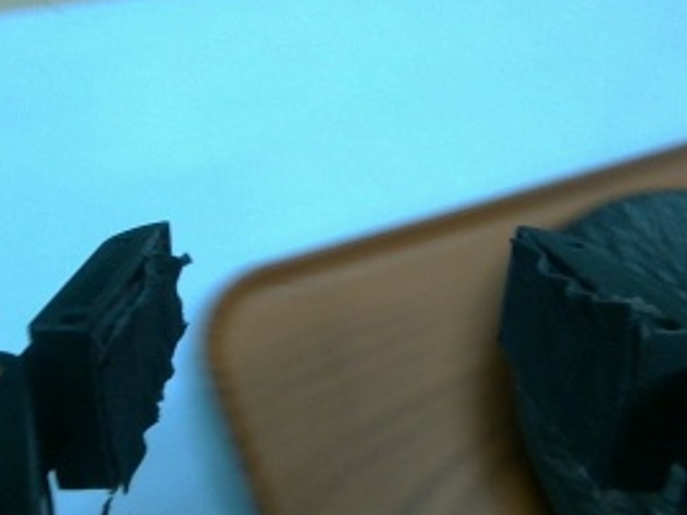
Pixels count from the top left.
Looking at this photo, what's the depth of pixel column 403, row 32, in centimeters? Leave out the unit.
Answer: 35.2
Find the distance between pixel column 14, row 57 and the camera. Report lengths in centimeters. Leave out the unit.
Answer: 29.3
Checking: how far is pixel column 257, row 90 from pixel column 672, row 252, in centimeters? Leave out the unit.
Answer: 21.5
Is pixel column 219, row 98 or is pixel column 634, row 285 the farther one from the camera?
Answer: pixel column 219, row 98
